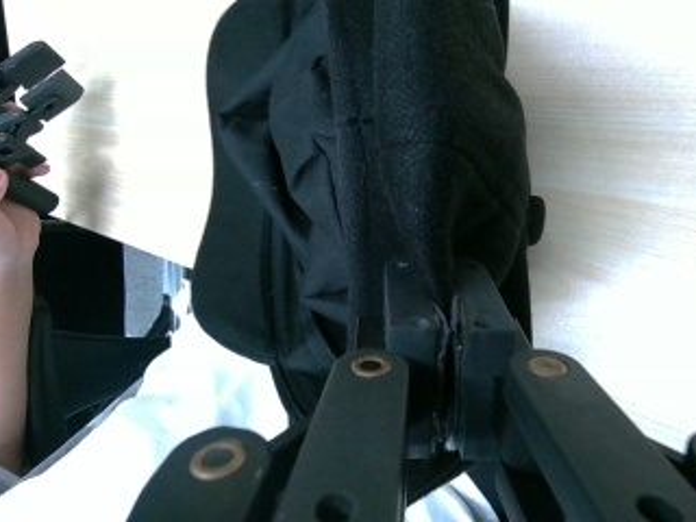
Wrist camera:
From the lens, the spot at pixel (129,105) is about 43.0 cm away.
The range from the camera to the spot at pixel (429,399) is 8.1 cm.
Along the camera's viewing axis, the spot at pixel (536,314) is 23.6 cm out.
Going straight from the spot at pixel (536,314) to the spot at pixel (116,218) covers 41.3 cm.
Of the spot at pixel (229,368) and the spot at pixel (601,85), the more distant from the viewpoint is the spot at pixel (229,368).
